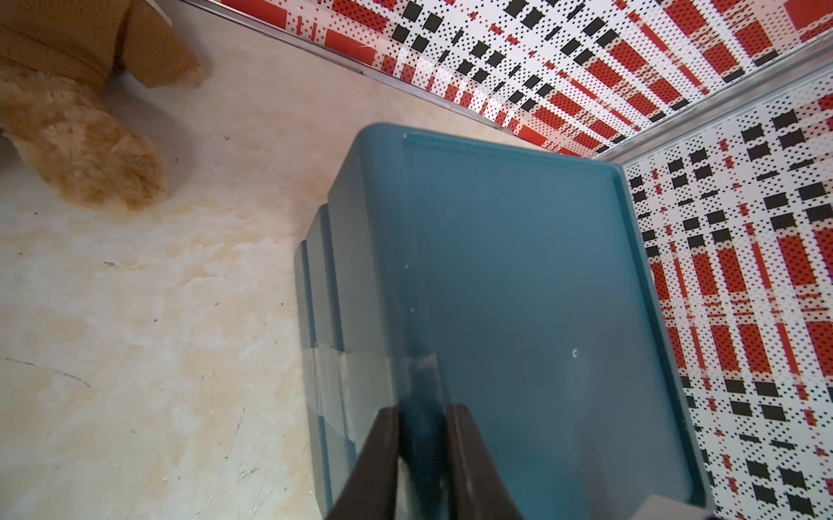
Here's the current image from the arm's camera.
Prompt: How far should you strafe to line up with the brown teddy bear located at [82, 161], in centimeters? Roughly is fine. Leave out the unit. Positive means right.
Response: -22

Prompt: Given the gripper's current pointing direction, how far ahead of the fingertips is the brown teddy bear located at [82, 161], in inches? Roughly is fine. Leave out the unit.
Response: 5

